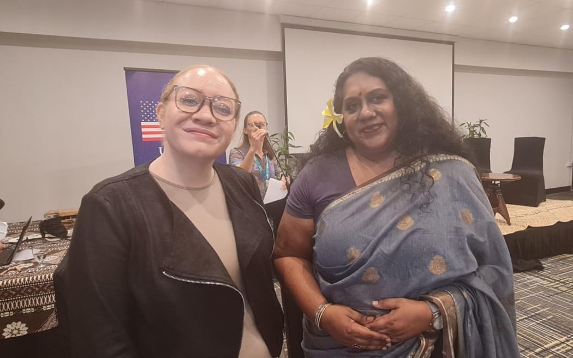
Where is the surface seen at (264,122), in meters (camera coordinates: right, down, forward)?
(-0.18, -0.47, 2.78)

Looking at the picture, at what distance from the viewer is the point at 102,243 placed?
28.8 inches

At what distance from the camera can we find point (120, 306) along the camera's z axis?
752 mm

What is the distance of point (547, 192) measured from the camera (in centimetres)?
698

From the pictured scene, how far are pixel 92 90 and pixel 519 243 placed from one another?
183 inches

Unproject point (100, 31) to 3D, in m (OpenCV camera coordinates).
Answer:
(-1.94, -1.54, 3.50)

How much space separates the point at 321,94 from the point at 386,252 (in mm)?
3942

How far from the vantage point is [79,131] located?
3.66 metres

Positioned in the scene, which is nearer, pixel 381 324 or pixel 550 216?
pixel 381 324

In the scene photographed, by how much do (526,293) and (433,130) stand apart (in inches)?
92.3

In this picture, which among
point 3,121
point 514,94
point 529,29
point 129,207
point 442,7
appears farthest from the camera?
point 514,94

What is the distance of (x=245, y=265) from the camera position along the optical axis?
91 cm

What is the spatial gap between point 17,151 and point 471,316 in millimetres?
4180

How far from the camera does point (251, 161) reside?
2389 mm

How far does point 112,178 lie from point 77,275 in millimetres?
233

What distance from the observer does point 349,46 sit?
470cm

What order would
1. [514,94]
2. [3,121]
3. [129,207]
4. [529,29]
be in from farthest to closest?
1. [514,94]
2. [529,29]
3. [3,121]
4. [129,207]

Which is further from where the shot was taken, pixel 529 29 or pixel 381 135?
pixel 529 29

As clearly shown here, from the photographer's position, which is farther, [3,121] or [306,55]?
[306,55]

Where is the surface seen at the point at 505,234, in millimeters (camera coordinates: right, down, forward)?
(2074, 524, 3176)

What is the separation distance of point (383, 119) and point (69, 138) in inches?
146

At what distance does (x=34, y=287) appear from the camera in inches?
45.5

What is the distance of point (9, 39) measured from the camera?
11.0 ft
